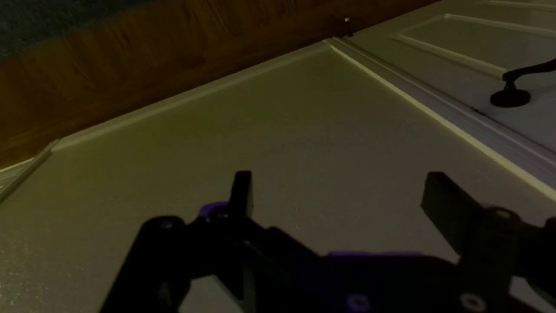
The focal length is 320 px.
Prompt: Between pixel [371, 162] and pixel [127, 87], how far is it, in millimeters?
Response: 1121 millimeters

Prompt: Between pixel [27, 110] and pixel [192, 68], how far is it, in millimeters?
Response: 699 millimeters

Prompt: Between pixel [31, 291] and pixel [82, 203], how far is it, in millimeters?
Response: 271 millimeters

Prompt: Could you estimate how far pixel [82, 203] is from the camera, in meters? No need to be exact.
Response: 0.83 meters

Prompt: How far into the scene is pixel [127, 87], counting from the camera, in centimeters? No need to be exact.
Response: 132 centimeters

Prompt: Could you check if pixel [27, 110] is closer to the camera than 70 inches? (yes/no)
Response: Yes

